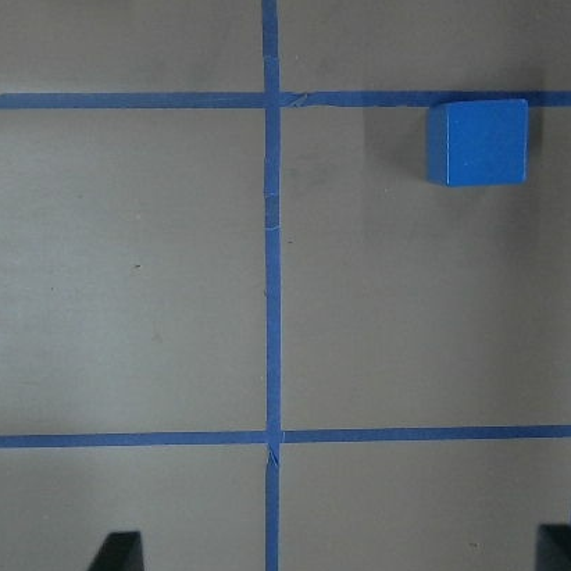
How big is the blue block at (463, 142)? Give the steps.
Real size ≈ 6.0 cm
Opposite edges: (428, 142), (527, 142)
Apparent size = 527 − 428 = 99 px
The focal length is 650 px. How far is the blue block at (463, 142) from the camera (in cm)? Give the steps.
Distance from the camera = focal length × real size ÷ apparent size = 650 × 6.0 ÷ 99 = 39.4 cm
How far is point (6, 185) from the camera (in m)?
0.431
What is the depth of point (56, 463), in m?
0.481
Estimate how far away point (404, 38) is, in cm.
41.8
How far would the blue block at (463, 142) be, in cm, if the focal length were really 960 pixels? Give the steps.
Distance from the camera = focal length × real size ÷ apparent size = 960 × 6.0 ÷ 99 = 58.2 cm
